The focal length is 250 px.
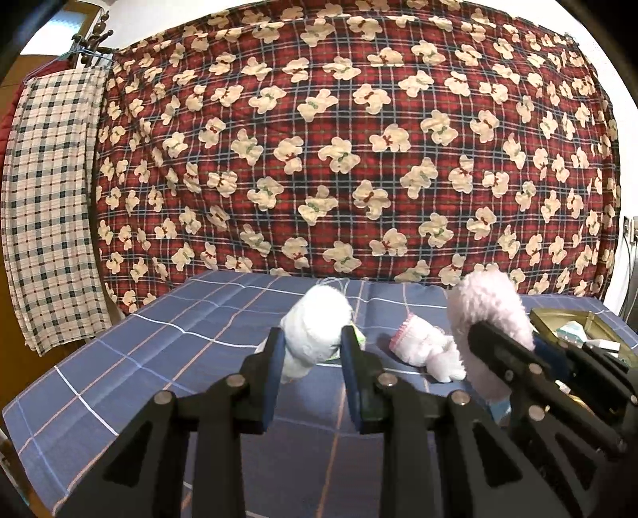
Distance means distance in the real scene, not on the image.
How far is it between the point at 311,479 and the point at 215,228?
54.2 cm

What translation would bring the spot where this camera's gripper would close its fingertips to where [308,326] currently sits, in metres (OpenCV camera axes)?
(-0.002, -0.011, -0.023)

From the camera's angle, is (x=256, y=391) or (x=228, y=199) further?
(x=228, y=199)

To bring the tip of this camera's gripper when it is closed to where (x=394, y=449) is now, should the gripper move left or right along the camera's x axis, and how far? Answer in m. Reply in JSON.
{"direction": "right", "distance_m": 0.022}

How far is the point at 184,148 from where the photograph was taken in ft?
1.512

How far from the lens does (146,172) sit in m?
0.542

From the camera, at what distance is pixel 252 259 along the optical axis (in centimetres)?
55.8

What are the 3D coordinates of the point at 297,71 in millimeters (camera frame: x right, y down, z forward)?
(-31, -424, 383)

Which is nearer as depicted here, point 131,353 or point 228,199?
point 131,353

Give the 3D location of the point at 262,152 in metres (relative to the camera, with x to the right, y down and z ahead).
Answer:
(-0.100, -0.241, 0.440)

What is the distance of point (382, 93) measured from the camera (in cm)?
36.2

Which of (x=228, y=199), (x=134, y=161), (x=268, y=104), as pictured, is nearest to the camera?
(x=268, y=104)

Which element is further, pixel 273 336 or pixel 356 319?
pixel 356 319

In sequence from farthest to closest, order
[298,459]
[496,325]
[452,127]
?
[452,127], [298,459], [496,325]

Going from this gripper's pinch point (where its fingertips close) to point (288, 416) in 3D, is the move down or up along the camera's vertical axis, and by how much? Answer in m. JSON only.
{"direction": "down", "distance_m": 0.093}

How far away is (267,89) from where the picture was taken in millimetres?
399

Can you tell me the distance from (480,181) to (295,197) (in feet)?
1.259

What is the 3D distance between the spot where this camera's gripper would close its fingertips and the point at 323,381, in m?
0.131

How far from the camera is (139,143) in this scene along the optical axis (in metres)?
0.514

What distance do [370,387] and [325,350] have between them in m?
0.036

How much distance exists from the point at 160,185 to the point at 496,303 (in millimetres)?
727

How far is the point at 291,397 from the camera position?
0.212m

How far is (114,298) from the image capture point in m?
0.623

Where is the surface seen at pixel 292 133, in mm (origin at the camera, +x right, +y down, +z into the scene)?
(-39, -271, 419)

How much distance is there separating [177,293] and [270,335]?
15.99 inches

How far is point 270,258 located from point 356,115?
352mm

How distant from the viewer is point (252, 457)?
0.145 metres
